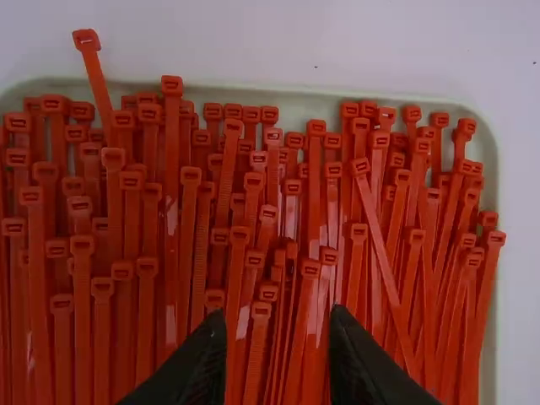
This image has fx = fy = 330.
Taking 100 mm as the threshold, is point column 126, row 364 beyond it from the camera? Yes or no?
Yes.
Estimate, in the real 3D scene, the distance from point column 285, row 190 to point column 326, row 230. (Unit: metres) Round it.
Approximately 0.03 m.
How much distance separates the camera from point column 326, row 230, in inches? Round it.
Roughly 7 in.
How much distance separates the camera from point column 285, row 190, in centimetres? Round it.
Roughly 17 cm from the viewpoint.
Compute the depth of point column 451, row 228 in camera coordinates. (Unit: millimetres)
Point column 451, row 228 sits about 184 mm away.
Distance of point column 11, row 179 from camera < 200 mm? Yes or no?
Yes.
